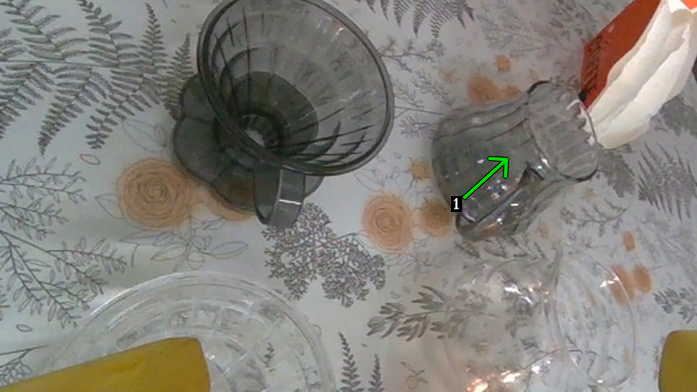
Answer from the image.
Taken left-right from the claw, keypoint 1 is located 5.4 centimeters right.
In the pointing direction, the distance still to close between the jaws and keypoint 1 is 25.2 centimeters.
